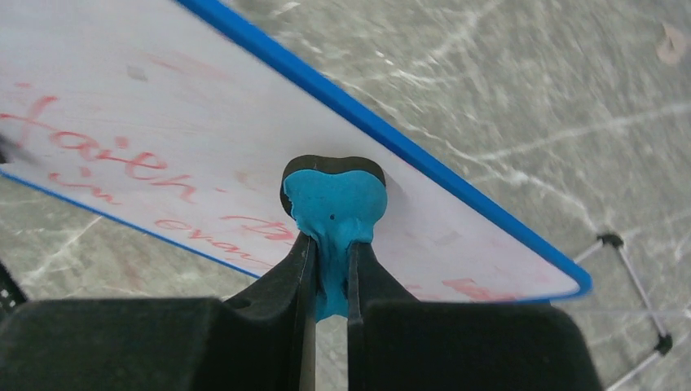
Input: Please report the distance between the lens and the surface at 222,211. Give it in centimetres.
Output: Maybe 18.9 centimetres.
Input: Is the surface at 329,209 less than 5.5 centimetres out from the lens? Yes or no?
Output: No.
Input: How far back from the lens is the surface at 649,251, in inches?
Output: The depth is 14.6 inches.
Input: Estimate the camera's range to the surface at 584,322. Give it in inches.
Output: The camera is 14.6 inches from the surface at 584,322.
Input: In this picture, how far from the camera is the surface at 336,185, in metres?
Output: Estimated at 0.125 metres.
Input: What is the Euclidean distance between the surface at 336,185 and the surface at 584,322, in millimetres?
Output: My estimate is 378 millimetres.
